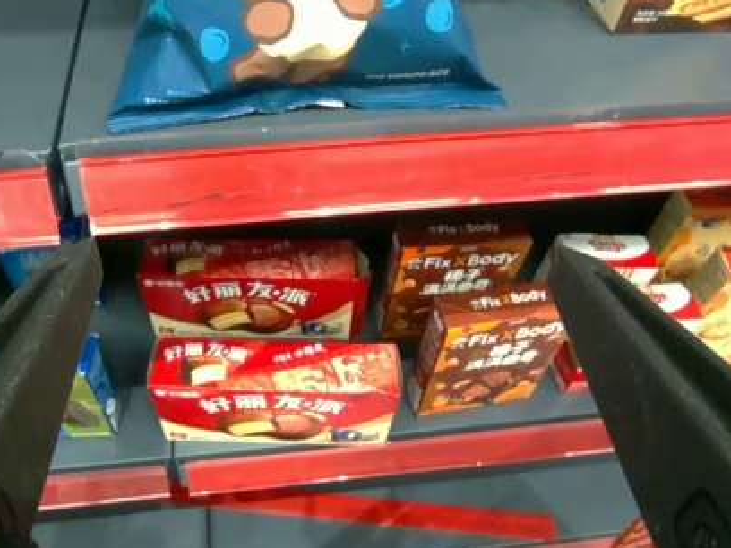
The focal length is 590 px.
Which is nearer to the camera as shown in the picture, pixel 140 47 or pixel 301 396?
pixel 140 47

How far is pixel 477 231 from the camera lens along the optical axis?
683mm

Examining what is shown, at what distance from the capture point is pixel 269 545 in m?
1.042

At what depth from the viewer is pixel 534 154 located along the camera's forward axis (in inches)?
14.18

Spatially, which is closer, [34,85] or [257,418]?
[34,85]

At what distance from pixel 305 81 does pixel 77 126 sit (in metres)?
0.125

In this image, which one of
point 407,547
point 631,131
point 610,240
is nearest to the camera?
point 631,131

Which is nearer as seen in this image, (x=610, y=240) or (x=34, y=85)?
(x=34, y=85)

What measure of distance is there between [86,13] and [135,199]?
0.552ft

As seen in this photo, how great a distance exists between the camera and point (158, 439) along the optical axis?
685mm

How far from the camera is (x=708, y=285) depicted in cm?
75.5

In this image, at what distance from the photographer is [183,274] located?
0.655 meters

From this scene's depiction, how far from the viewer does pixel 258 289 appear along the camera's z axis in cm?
68.1

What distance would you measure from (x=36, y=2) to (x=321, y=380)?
0.429 meters

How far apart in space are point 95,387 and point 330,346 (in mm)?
252

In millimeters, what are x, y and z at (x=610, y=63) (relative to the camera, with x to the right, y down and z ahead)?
(155, -136, 402)

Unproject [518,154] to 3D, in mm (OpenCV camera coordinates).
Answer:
(87, -69, 357)

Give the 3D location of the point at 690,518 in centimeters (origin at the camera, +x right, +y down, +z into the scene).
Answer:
(4.6, 3.5, 9.1)

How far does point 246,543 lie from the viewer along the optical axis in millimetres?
1018

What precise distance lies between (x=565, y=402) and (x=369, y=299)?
30.2cm

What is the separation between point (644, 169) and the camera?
0.386m

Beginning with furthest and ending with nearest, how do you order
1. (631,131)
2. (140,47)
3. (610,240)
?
(610,240) → (631,131) → (140,47)

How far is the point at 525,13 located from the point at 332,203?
223 millimetres
